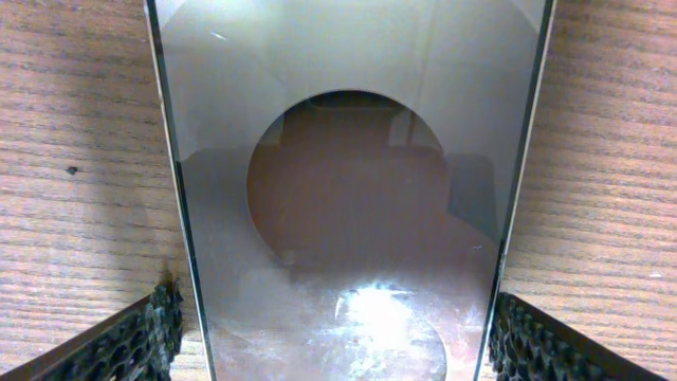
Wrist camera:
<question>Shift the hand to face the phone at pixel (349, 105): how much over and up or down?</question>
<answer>0.3 cm right and 5.5 cm up</answer>
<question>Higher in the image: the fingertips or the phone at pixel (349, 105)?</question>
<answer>the phone at pixel (349, 105)</answer>
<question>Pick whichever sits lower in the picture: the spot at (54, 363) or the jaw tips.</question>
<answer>the spot at (54, 363)</answer>
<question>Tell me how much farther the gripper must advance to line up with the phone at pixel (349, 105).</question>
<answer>about 0.8 cm</answer>
